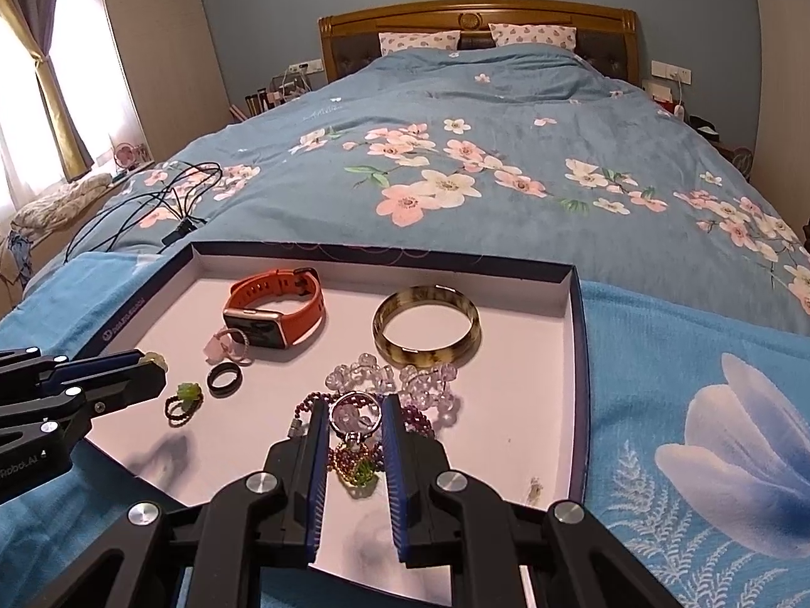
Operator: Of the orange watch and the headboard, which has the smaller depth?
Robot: orange watch
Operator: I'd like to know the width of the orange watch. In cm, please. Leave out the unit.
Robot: 6.3
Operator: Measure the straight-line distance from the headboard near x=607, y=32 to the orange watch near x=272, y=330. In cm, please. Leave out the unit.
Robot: 214.4
